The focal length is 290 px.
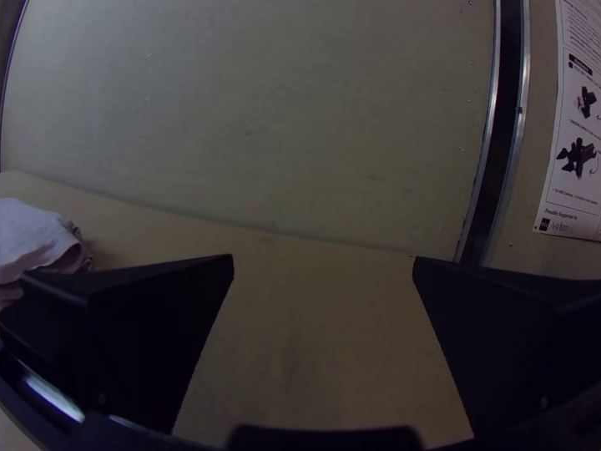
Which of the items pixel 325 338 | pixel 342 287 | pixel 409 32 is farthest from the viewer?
pixel 409 32

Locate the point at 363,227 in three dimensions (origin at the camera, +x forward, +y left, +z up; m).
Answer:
(0.579, -0.128, -0.005)

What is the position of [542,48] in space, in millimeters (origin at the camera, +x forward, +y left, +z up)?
(411, -598, 419)

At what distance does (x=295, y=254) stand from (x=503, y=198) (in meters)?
0.486

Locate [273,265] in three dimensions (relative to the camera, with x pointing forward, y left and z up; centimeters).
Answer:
(44.0, 4.2, -6.2)

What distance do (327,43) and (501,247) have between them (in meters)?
0.616

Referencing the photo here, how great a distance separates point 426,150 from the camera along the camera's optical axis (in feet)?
1.732

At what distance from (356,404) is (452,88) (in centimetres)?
58.2

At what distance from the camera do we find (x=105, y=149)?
21.80 inches

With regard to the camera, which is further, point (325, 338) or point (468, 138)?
point (468, 138)

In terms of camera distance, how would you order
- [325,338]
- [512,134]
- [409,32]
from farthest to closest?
[512,134]
[409,32]
[325,338]

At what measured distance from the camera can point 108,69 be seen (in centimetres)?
49.8

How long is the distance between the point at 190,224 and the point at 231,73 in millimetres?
308

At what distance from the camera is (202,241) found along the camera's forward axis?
468 mm

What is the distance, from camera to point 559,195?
52.1 cm

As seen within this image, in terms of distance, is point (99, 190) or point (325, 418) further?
point (99, 190)

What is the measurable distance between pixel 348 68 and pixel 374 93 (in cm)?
7.2

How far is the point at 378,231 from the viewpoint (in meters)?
0.580

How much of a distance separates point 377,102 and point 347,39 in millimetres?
142

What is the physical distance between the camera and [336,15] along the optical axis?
1.490ft

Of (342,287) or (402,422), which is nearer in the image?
(402,422)

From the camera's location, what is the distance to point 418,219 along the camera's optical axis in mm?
570

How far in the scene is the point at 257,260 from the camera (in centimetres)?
44.7
